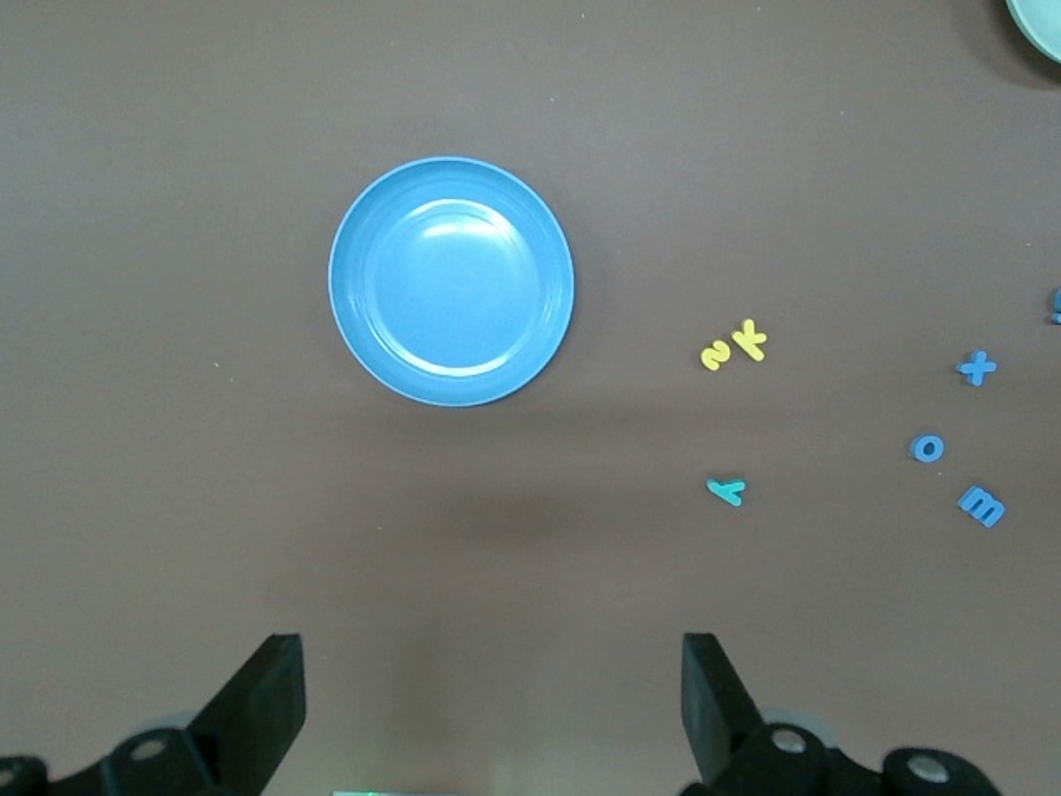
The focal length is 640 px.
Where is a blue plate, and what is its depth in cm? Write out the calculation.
Location: (451, 272)
Endpoints: (451, 158), (451, 405)
Size in pixels = 405 - 158 = 247 px
Actual size ≈ 19.6 cm
Depth = focal length * actual size / size in pixels = 640 * 19.6 / 247 = 50.8 cm
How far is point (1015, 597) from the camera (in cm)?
59.5
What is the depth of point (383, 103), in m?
0.508
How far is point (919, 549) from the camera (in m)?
0.586
